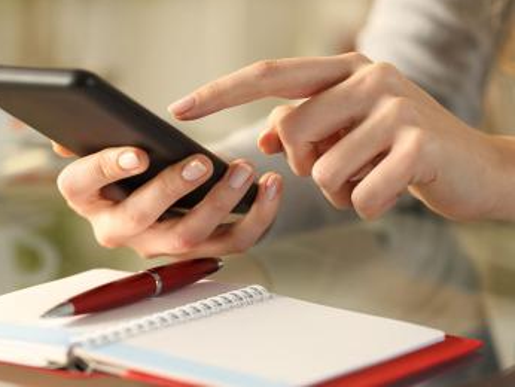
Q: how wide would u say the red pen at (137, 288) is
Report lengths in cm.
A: 1.3
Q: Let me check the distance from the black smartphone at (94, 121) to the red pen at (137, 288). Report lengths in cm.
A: 9.3
